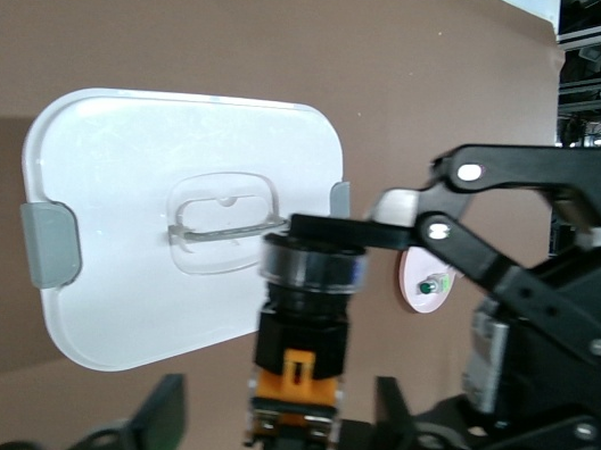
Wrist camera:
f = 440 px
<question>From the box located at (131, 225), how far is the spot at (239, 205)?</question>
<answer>around 109mm</answer>
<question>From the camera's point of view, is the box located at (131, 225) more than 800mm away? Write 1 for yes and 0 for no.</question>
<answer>0</answer>
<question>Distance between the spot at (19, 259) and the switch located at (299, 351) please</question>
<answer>around 421mm</answer>
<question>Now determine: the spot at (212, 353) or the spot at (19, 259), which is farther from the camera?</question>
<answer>the spot at (212, 353)</answer>
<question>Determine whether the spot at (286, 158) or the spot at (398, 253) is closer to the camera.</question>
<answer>the spot at (286, 158)</answer>
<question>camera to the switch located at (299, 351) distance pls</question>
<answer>around 149mm</answer>
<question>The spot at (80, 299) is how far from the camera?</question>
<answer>around 349mm</answer>
